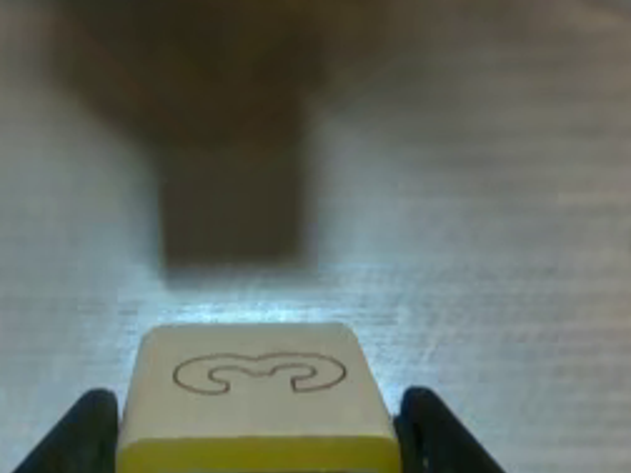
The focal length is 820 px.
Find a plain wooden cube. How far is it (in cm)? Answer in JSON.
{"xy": [256, 456], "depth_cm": 7.9}
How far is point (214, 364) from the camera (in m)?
0.096
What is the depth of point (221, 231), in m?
0.140
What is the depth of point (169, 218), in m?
0.139
